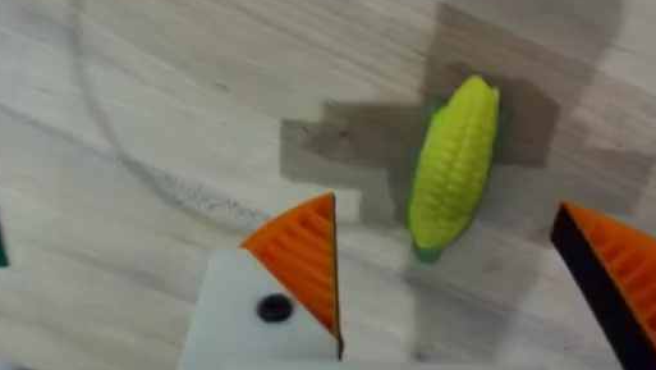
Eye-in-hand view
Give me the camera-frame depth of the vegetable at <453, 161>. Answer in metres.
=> 0.21 m
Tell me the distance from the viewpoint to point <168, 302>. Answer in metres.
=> 0.32 m
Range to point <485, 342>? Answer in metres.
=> 0.29 m
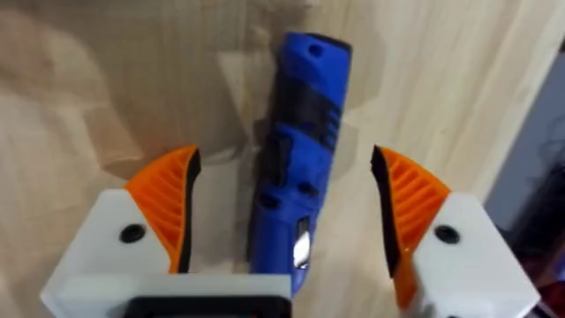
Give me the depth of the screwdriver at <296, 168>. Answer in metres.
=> 0.19 m
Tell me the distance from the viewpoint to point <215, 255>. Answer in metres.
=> 0.25 m
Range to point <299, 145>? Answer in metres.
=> 0.19 m
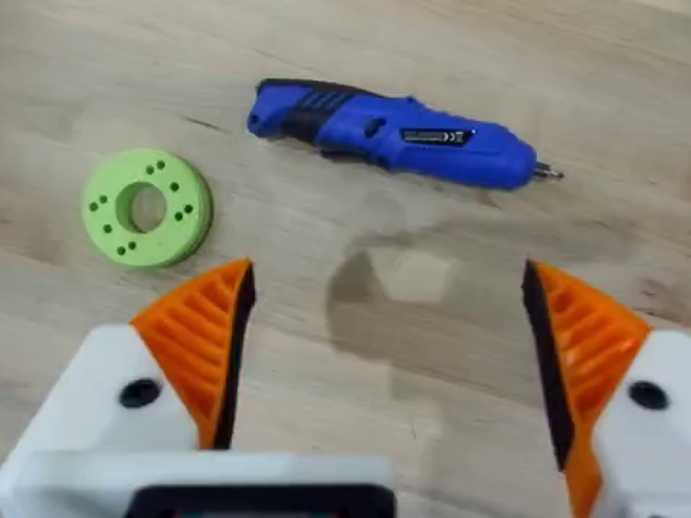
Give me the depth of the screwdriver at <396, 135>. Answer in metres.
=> 0.36 m
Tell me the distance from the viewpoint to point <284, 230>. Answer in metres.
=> 0.41 m
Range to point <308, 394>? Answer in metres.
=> 0.41 m
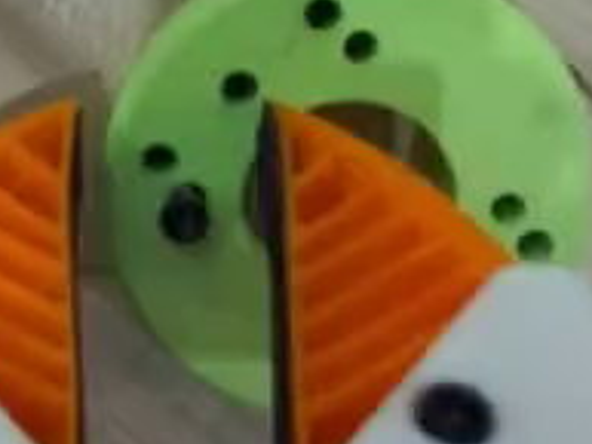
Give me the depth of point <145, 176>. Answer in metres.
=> 0.20 m
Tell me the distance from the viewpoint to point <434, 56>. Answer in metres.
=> 0.20 m
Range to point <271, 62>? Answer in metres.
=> 0.20 m
